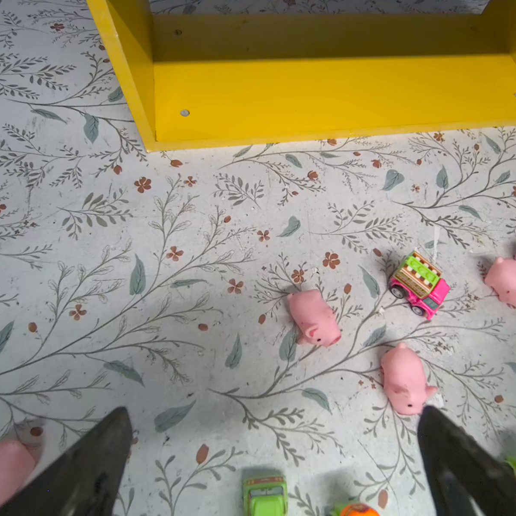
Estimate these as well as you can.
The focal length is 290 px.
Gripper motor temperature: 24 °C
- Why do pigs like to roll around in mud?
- Pigs wallow in mud mainly to cool down, since they hardly sweat, and it also helps protect their skin from sun and insects.
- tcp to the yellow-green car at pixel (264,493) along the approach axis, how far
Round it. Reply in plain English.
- Looks like 4 centimetres.
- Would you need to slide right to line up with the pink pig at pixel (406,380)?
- yes
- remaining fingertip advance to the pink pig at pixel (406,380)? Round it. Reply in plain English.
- 9 centimetres.
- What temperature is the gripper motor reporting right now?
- The gripper motor is reporting 24 °C.
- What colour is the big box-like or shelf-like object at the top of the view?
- Bright yellow.
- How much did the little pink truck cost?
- Can't tell from the photo.
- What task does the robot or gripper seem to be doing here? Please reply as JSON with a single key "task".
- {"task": "possibly picking up or sorting small toys on a patterned surface"}
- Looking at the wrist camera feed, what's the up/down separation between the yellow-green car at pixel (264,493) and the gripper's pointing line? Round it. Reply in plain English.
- I'd say 12 centimetres down.
